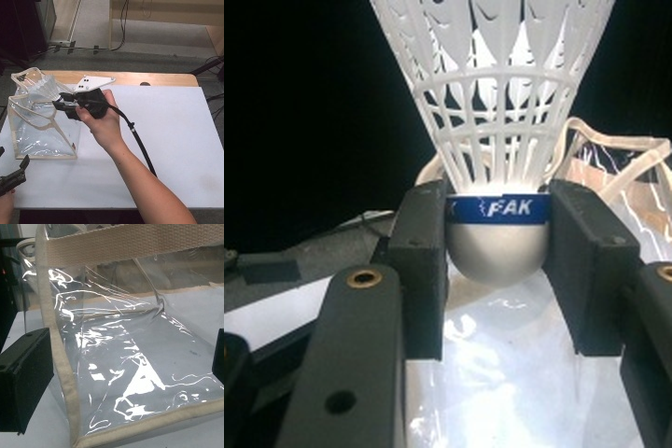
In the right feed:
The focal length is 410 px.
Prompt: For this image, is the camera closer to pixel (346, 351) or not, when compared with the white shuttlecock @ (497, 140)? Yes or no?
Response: Yes

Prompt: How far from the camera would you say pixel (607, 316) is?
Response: About 8.0 cm

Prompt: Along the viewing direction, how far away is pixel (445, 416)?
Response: About 30.6 cm

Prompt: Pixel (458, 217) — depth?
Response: About 10.1 cm

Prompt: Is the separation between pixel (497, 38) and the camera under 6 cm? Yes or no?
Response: No

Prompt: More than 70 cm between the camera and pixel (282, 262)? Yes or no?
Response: No

